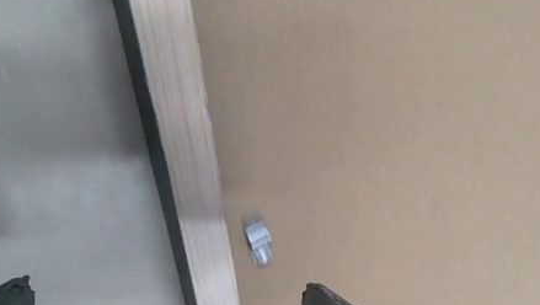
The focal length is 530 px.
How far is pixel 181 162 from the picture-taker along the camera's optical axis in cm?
16.1

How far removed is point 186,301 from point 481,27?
14.6 centimetres

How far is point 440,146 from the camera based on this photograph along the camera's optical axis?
0.22 meters

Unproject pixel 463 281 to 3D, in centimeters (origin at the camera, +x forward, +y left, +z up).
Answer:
(27.4, -9.5, -6.5)

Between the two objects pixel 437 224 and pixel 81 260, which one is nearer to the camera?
pixel 81 260

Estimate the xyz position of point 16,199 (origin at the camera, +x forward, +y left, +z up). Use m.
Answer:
(0.149, 0.076, -0.014)

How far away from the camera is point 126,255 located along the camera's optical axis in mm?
175

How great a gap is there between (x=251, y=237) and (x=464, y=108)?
0.320 ft

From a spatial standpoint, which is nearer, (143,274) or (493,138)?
(143,274)

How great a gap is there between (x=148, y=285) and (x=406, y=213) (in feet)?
0.37

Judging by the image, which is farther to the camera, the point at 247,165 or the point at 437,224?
the point at 437,224

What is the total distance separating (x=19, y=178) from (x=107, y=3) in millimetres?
56

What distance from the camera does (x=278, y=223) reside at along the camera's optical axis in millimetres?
201

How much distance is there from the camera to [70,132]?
0.15 metres

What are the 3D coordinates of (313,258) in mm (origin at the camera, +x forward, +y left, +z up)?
(217, -17, -44)

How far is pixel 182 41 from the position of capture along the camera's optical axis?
14.6 centimetres

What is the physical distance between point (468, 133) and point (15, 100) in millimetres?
173

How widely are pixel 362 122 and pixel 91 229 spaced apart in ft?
0.34

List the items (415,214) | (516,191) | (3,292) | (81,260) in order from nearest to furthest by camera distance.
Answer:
(3,292), (81,260), (415,214), (516,191)

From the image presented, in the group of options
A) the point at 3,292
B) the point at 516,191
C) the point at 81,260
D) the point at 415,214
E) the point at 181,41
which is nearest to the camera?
the point at 3,292

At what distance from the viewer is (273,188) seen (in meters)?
0.19

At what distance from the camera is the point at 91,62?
14.4cm

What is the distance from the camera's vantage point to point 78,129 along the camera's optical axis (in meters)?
0.15
